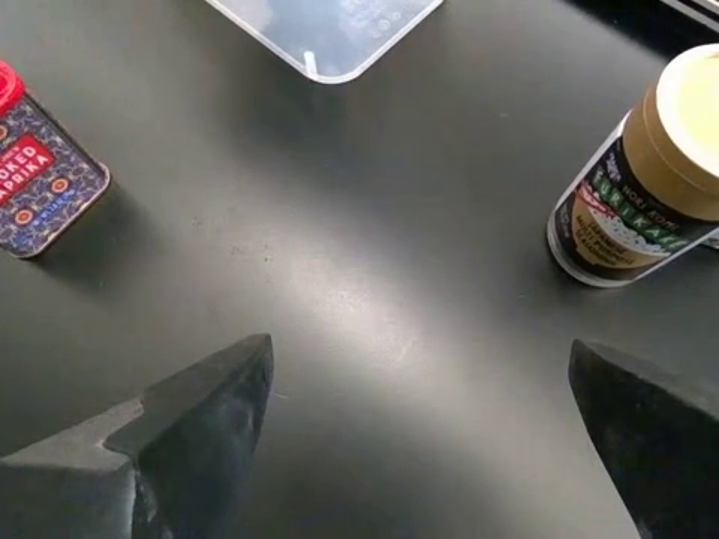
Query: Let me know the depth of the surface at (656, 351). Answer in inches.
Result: 9.5 inches
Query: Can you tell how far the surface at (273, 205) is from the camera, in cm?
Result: 26.8 centimetres
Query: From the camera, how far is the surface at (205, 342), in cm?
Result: 24.4 centimetres
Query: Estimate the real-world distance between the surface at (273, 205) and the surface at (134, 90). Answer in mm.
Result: 116 millimetres
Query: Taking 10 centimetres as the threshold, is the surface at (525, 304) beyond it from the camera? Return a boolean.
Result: true
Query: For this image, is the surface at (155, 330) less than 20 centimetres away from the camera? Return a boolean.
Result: false
